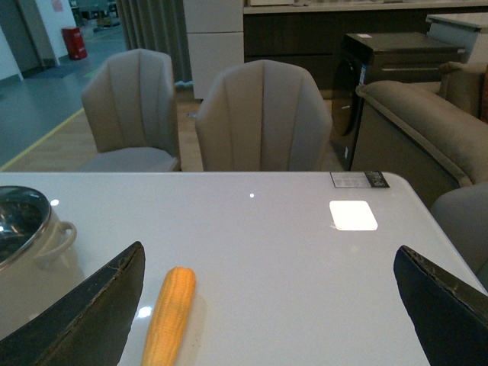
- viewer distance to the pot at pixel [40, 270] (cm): 40.7
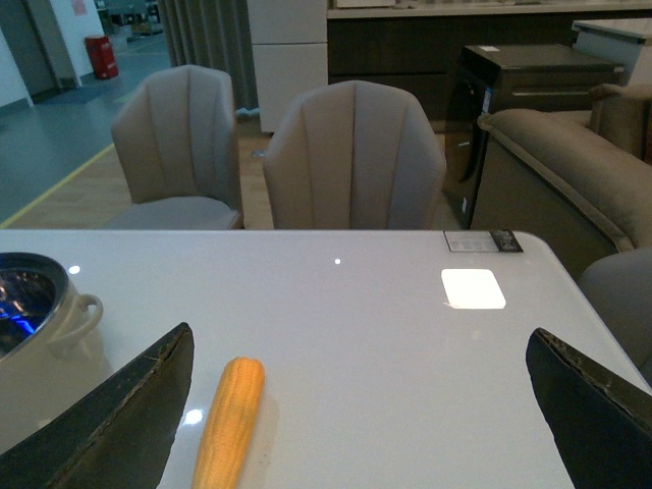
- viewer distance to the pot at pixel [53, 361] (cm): 40.3
